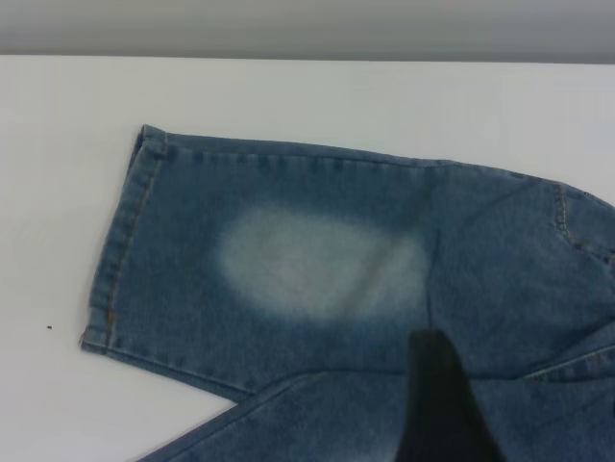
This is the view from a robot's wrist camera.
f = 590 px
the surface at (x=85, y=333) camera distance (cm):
36.7
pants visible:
Yep
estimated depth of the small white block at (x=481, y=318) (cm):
No small white block in this image
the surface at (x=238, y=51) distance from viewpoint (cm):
59.6
